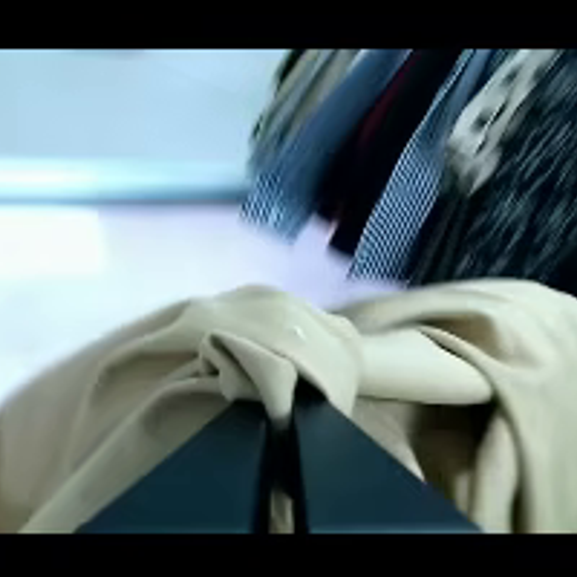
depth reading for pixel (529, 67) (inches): 39.2
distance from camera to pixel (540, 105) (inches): 39.5
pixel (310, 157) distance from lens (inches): 45.0
